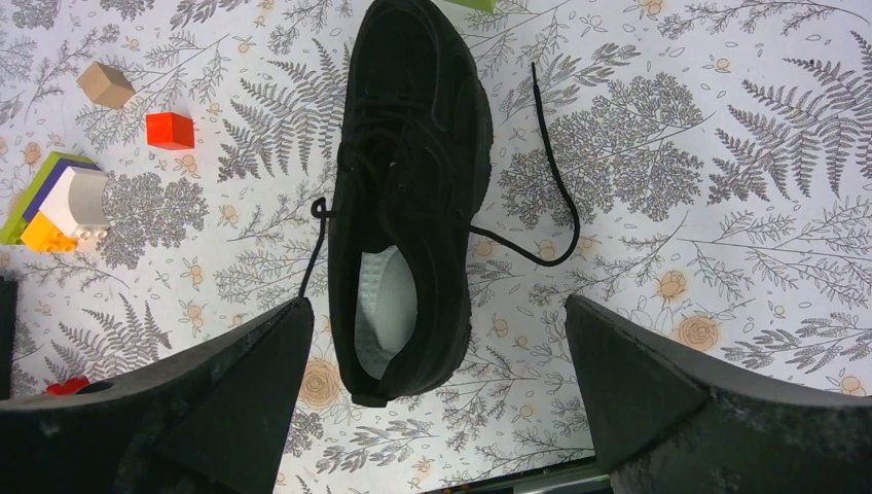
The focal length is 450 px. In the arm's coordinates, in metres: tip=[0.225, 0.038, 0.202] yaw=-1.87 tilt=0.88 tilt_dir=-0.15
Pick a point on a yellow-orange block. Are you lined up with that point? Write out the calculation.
Yellow-orange block: pixel (43, 237)
Where the gripper would land, going straight down: (485, 273)
Gap right in the image ≈ -0.374 m
Gap up in the image ≈ 0.030 m
Image right, in the arm's axes = (cos(yaw), sin(yaw)) = (cos(-1.87), sin(-1.87)) = (-0.295, -0.956)
Image up, in the arm's axes = (-sin(yaw), cos(yaw)) = (0.956, -0.295)
Move = gap right × image right + gap up × image up = -0.374 × (-0.295, -0.956) + 0.030 × (0.956, -0.295) = (0.139, 0.349) m
New position = tip + move = (0.225, 0.038) + (0.139, 0.349) = (0.364, 0.387) m
Distance to move = √(0.139² + 0.349²) = 0.376 m
Lined up (within 0.02 m)? 0.376 ≥ 0.02, so no
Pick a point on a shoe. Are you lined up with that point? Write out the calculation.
Shoe: pixel (412, 174)
Where the gripper would land, going straight down: (485, 273)
Gap right in the image ≈ -0.035 m
Gap up in the image ≈ 0.063 m
Image right, in the arm's axes = (cos(yaw), sin(yaw)) = (cos(-1.87), sin(-1.87)) = (-0.295, -0.956)
Image up, in the arm's axes = (-sin(yaw), cos(yaw)) = (0.956, -0.295)
Move = gap right × image right + gap up × image up = -0.035 × (-0.295, -0.956) + 0.063 × (0.956, -0.295) = (0.071, 0.015) m
New position = tip + move = (0.225, 0.038) + (0.071, 0.015) = (0.296, 0.053) m
Distance to move = √(0.071² + 0.015²) = 0.073 m
Lined up (within 0.02 m)? 0.073 ≥ 0.02, so no
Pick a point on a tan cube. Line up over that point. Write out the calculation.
Tan cube: pixel (104, 82)
Where the gripper would land, going straight down: (485, 273)
Gap right in the image ≈ -0.316 m
Gap up in the image ≈ 0.160 m
Image right, in the arm's axes = (cos(yaw), sin(yaw)) = (cos(-1.87), sin(-1.87)) = (-0.295, -0.956)
Image up, in the arm's axes = (-sin(yaw), cos(yaw)) = (0.956, -0.295)
Move = gap right × image right + gap up × image up = -0.316 × (-0.295, -0.956) + 0.160 × (0.956, -0.295) = (0.246, 0.255) m
New position = tip + move = (0.225, 0.038) + (0.246, 0.255) = (0.471, 0.293) m
Distance to move = √(0.246² + 0.255²) = 0.354 m
Lined up to begin with (within 0.02 m)? 0.354 ≥ 0.02, so no
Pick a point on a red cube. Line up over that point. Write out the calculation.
Red cube: pixel (168, 126)
Where the gripper would land, going straight down: (485, 273)
Gap right in the image ≈ -0.256 m
Gap up in the image ≈ 0.120 m
Image right, in the arm's axes = (cos(yaw), sin(yaw)) = (cos(-1.87), sin(-1.87)) = (-0.295, -0.956)
Image up, in the arm's axes = (-sin(yaw), cos(yaw)) = (0.956, -0.295)
Move = gap right × image right + gap up × image up = -0.256 × (-0.295, -0.956) + 0.120 × (0.956, -0.295) = (0.190, 0.209) m
New position = tip + move = (0.225, 0.038) + (0.190, 0.209) = (0.415, 0.247) m
Distance to move = √(0.190² + 0.209²) = 0.282 m
Lined up to begin with (within 0.02 m)? 0.282 ≥ 0.02, so no
